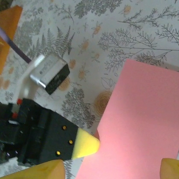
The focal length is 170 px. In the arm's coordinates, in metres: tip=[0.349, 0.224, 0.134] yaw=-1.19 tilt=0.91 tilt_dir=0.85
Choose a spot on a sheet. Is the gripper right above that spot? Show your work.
Sheet: at (148, 129)
Where the gripper would land: (166, 163)
Gap right in the image ≈ -0.016 m
Gap up in the image ≈ 0.042 m
Image right, in the arm's axes = (cos(yaw), sin(yaw)) = (cos(-1.19), sin(-1.19)) = (0.372, -0.928)
Image up, in the arm's axes = (-sin(yaw), cos(yaw)) = (0.928, 0.372)
Move = gap right × image right + gap up × image up = -0.016 × (0.372, -0.928) + 0.042 × (0.928, 0.372) = (0.033, 0.030) m
Goal = tip + move = (0.349, 0.224) + (0.033, 0.030) = (0.382, 0.254) m
Length of the move = √(0.033² + 0.030²) = 0.045 m
Lined up (within 0.02 m)? 0.045 ≥ 0.02, so no
